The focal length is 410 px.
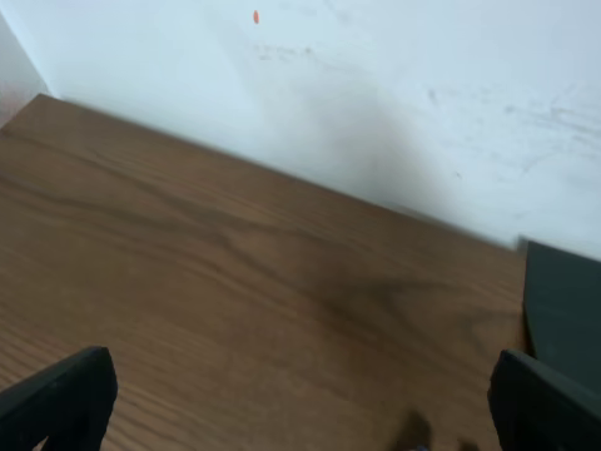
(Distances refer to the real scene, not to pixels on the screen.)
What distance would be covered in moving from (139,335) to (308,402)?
0.172m

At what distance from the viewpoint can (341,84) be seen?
1.326 feet

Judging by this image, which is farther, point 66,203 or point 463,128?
point 66,203

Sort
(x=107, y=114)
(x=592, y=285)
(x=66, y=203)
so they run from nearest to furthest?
(x=592, y=285) → (x=66, y=203) → (x=107, y=114)

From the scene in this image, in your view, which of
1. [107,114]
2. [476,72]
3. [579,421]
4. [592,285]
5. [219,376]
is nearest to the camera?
[579,421]

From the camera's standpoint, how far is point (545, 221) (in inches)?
17.29

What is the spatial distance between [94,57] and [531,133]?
50.9cm

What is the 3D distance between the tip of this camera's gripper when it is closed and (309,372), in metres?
0.296

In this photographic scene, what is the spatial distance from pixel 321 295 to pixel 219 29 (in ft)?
0.940

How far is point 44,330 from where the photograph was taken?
38.8 centimetres

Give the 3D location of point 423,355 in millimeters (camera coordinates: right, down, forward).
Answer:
(117, 123, 383)

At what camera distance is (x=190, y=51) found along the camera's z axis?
44.5 cm

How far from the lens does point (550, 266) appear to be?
1.417 feet

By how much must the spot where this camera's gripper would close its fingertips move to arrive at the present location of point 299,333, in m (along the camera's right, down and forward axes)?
(0.000, 0.070, 0.297)

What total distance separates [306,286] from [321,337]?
55mm

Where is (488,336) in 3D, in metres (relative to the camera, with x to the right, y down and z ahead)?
(0.183, 0.108, 0.393)

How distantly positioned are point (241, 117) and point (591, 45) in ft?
1.134

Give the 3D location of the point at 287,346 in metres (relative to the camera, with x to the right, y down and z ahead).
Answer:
(-0.013, 0.115, 0.385)

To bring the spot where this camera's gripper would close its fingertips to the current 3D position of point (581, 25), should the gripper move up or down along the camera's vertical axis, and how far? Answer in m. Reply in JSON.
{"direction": "up", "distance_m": 0.177}

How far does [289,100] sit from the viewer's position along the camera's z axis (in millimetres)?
444

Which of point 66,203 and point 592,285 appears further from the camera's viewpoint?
point 66,203

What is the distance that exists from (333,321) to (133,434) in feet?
0.662

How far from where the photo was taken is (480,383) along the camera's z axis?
37.0cm

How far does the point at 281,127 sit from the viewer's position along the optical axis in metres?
0.479

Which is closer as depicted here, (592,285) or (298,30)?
(298,30)

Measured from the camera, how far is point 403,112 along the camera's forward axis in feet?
1.317

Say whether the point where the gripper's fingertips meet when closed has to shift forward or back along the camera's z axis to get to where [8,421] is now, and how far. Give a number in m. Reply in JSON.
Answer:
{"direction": "back", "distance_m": 0.033}
